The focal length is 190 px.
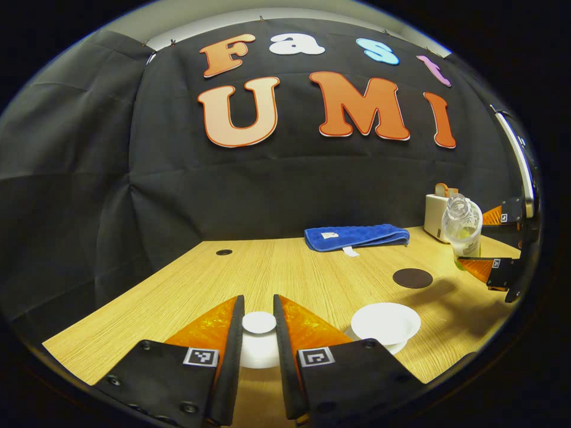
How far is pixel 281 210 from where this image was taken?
68.5 cm

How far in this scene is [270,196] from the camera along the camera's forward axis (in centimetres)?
67.1

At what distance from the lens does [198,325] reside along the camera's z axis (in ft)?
0.290

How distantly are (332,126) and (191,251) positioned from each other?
2.333ft

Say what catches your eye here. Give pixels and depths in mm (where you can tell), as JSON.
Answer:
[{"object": "white toaster", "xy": [437, 213]}, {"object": "dark round coaster", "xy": [412, 277], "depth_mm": 336}, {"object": "white teacup lid", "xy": [258, 323], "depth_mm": 102}, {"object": "wooden table", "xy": [207, 285], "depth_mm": 371}, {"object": "uncovered white teacup", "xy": [385, 323]}, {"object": "folded blue towel", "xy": [356, 236], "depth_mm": 607}]

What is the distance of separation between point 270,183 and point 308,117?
1.010 ft

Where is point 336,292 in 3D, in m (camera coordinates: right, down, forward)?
(0.106, 0.175, 0.340)

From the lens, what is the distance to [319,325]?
0.320 ft

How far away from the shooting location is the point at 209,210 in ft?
2.235

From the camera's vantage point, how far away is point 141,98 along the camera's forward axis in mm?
479

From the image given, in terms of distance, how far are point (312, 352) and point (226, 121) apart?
28.98 inches

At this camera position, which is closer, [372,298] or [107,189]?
[372,298]

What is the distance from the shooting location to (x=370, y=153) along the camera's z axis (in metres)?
0.605

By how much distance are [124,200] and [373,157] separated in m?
0.914

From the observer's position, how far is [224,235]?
71.5cm

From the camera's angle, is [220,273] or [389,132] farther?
[389,132]

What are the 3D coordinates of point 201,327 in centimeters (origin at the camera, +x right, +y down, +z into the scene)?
(-4.7, 7.8, 8.6)
